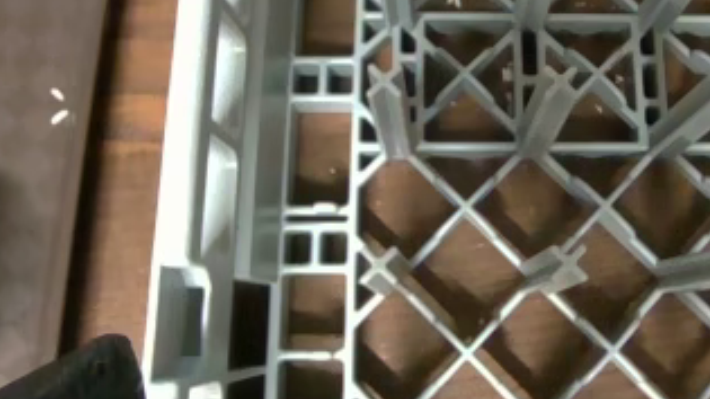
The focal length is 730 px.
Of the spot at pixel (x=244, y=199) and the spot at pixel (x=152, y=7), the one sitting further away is the spot at pixel (x=152, y=7).
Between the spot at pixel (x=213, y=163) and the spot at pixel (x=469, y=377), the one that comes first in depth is the spot at pixel (x=213, y=163).
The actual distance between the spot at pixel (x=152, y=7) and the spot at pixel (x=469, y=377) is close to 20.5 centimeters.
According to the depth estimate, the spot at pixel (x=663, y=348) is 27.8 centimeters from the camera.
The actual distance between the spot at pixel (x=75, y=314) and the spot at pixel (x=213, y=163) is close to 11.8 centimeters.
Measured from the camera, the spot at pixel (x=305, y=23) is 31.5 centimeters away.
